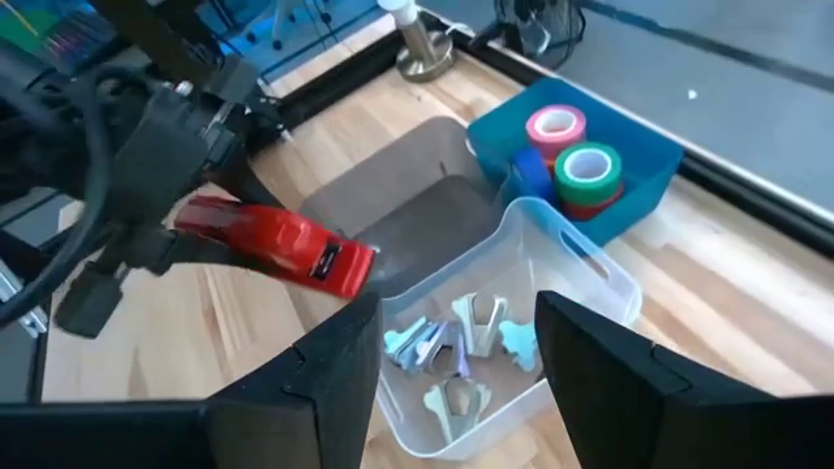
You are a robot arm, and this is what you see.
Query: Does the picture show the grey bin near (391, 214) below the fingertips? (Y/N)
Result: N.
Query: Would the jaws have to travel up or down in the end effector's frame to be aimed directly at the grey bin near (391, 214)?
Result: down
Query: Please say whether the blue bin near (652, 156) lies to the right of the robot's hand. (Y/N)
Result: Y.
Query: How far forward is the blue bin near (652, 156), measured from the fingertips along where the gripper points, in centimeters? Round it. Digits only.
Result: 30
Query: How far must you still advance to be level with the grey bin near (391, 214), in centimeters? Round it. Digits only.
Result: 39
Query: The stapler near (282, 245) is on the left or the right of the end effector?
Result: left
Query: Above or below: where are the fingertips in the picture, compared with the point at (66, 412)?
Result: Above.
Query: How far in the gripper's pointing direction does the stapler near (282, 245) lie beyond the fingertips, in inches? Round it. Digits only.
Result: 5
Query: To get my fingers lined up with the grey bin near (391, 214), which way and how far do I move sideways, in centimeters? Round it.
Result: 5 left
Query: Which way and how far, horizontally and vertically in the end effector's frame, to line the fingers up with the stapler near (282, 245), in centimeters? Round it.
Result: 10 left, 4 down
